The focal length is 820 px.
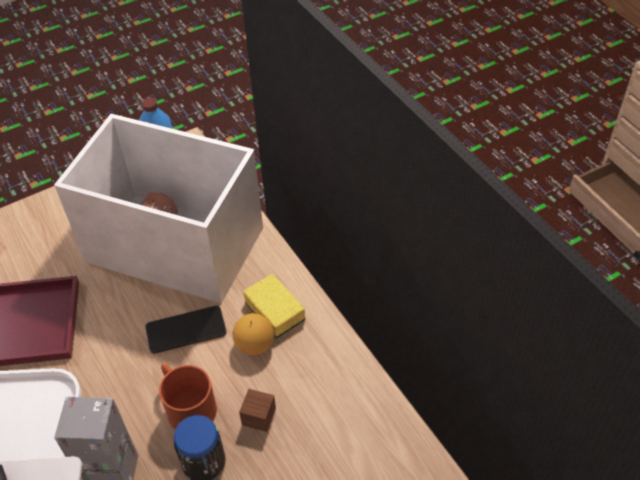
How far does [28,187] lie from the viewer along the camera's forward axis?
9.798 feet

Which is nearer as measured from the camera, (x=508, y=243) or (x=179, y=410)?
(x=508, y=243)

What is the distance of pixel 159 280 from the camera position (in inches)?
62.20

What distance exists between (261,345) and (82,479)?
1.194 ft

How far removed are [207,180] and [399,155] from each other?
1.378 ft

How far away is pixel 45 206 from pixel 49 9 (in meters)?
2.28

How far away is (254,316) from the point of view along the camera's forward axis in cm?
145.9

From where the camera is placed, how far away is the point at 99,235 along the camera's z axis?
1537 mm

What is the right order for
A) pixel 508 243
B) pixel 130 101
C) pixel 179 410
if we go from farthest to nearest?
1. pixel 130 101
2. pixel 179 410
3. pixel 508 243

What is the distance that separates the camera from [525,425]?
4.619 ft

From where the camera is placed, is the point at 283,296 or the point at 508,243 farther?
the point at 283,296

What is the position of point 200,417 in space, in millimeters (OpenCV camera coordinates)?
(-188, 279, 1296)

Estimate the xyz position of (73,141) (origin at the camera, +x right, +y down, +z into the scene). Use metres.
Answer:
(-0.938, -0.375, 3.137)

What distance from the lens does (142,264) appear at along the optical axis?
1.56 meters

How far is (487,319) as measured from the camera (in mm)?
1364

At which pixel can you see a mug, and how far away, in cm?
(186, 393), 143.3 cm

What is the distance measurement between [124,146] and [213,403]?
56.2 centimetres

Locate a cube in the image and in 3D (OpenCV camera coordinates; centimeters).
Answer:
(257, 410), at (-10.3, 28.2, 136.1)

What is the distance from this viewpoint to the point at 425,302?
155.7cm
